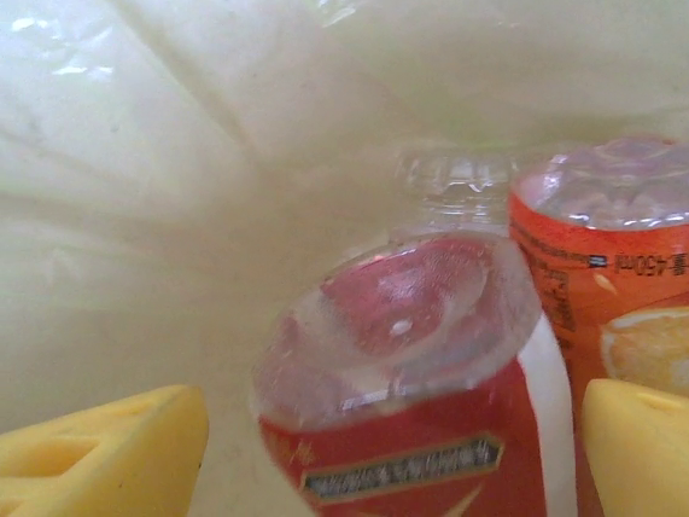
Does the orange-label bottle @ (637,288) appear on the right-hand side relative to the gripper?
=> Yes.
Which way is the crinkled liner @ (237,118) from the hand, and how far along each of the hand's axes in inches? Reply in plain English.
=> Estimate: 1.8 in left, 1.5 in up and 2.9 in forward.
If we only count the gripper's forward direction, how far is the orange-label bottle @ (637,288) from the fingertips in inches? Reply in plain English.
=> The orange-label bottle @ (637,288): 0.9 in.
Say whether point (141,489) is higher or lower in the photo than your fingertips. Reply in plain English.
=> Point (141,489) is lower in the photo.
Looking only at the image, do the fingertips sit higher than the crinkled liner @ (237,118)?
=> No.
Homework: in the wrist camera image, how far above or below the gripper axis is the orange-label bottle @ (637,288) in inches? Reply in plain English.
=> Should be 0.5 in up.
